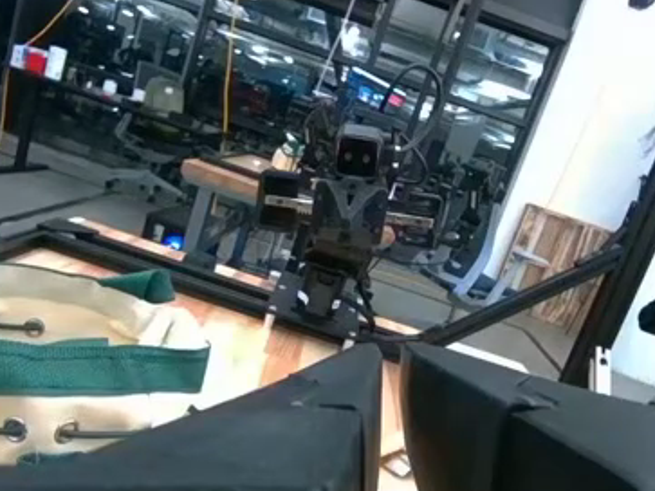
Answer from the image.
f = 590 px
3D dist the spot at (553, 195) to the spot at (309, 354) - 406.4 centimetres
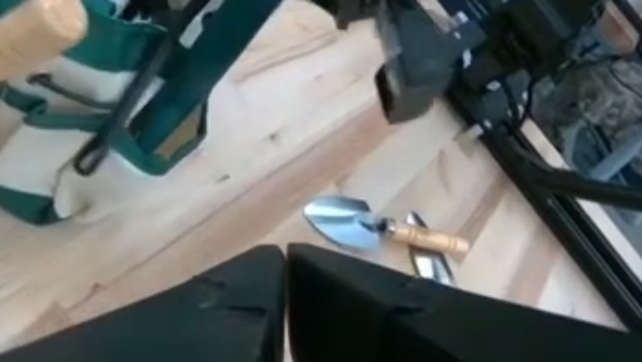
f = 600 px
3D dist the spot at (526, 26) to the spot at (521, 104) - 10.2 centimetres
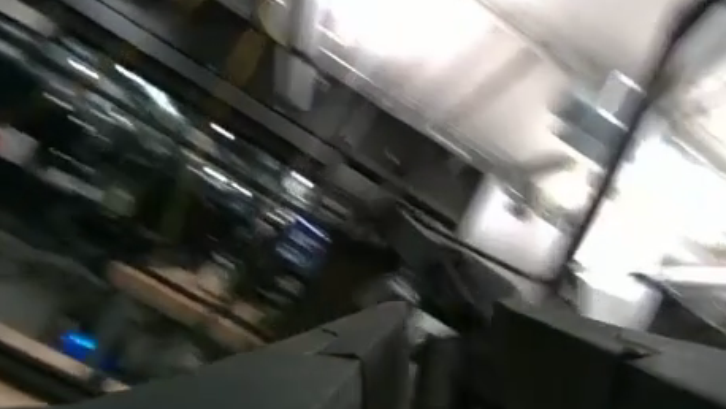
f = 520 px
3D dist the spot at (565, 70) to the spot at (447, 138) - 143.5 centimetres
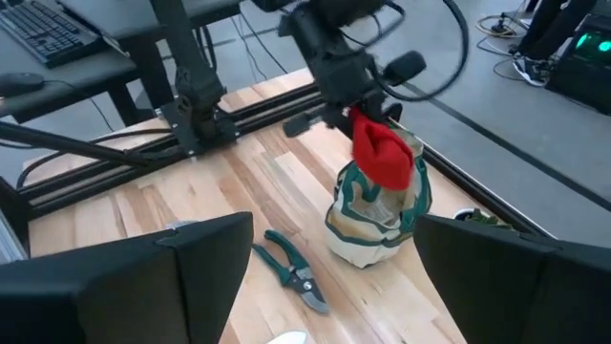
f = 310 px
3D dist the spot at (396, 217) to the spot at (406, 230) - 2.9 centimetres
